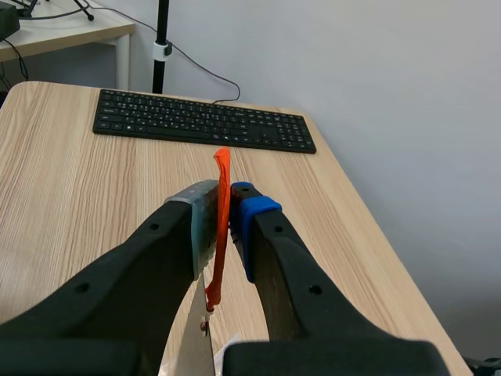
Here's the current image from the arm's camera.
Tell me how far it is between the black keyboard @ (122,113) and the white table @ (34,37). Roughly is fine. Roughly 308 millimeters
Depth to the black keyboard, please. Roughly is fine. Roughly 519 millimeters
